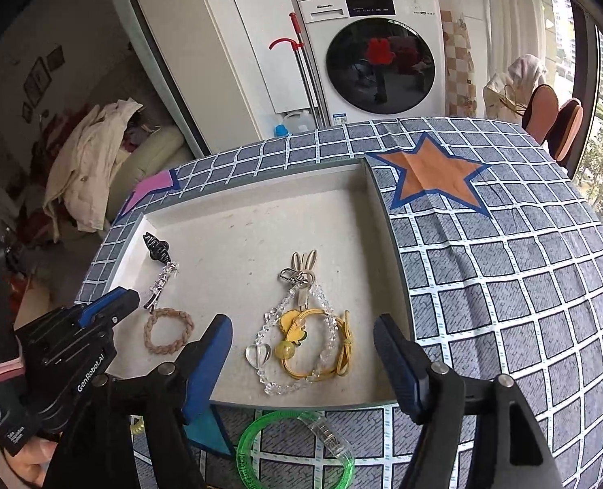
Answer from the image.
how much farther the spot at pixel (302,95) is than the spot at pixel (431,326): 94 centimeters
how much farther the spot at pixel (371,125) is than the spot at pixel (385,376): 20 centimeters
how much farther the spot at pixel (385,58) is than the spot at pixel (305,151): 49 centimeters
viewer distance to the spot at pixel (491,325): 13 centimeters
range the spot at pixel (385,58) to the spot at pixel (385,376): 118 centimeters
